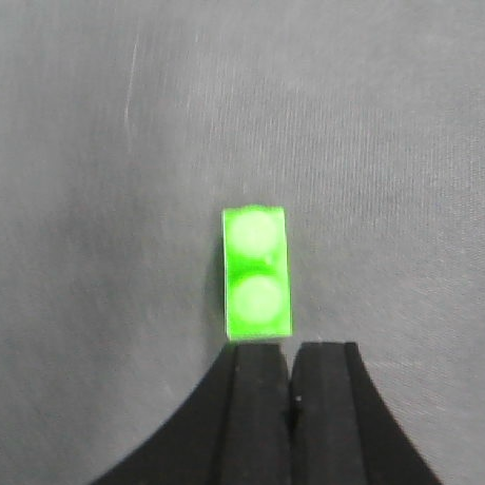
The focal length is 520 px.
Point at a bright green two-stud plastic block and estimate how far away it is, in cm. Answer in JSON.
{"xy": [256, 272], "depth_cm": 25.3}
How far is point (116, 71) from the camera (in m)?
0.303
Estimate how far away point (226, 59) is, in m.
0.313
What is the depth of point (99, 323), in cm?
27.1
